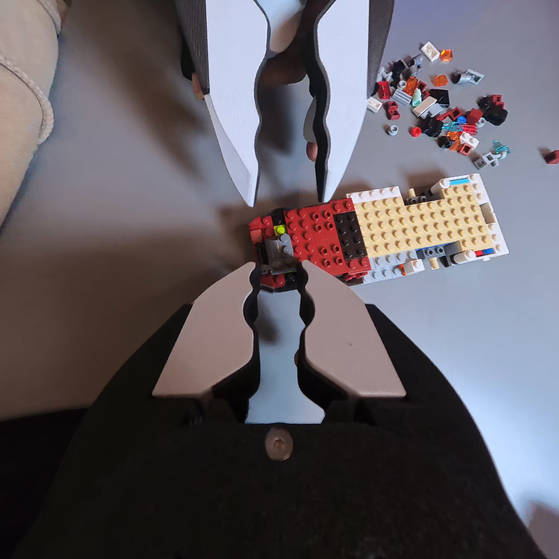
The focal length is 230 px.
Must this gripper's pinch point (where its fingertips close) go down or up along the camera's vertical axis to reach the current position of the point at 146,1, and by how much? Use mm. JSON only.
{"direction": "up", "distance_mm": 238}

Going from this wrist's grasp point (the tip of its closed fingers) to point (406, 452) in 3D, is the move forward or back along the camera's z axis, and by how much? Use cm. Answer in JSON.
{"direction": "back", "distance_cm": 9.6}

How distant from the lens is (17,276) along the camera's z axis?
159 millimetres

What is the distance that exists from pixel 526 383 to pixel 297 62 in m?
0.27

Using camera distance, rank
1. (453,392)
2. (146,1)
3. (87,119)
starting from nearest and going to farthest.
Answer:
1. (453,392)
2. (87,119)
3. (146,1)

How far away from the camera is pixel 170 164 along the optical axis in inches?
7.18

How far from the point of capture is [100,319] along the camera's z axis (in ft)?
0.52

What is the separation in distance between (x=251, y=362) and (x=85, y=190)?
192mm

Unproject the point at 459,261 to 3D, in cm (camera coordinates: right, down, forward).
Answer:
(13.1, -1.3, 17.1)

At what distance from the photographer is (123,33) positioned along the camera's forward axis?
20.0 centimetres

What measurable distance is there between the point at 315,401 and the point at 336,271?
9.1cm

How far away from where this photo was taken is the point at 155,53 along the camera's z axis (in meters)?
0.20

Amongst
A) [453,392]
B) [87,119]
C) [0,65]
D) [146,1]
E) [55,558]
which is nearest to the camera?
[55,558]

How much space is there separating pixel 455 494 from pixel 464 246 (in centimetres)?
16.9

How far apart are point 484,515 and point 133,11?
0.36 meters

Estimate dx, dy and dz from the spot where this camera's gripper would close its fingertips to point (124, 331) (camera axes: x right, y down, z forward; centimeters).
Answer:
(-10.5, 4.3, 1.4)

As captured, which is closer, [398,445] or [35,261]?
[398,445]

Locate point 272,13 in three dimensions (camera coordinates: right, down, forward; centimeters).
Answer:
(-0.4, -13.7, 12.1)

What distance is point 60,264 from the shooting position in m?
0.16

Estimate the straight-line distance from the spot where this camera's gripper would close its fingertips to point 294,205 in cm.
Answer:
6.4

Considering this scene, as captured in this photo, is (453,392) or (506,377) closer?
(453,392)

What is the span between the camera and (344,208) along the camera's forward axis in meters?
0.16

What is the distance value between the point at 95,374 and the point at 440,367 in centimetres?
23.6

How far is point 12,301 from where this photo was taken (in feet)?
0.51

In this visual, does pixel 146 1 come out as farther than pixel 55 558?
Yes

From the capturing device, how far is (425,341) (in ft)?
0.56

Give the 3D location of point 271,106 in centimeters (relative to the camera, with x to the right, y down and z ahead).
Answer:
(-0.7, -14.6, 19.8)
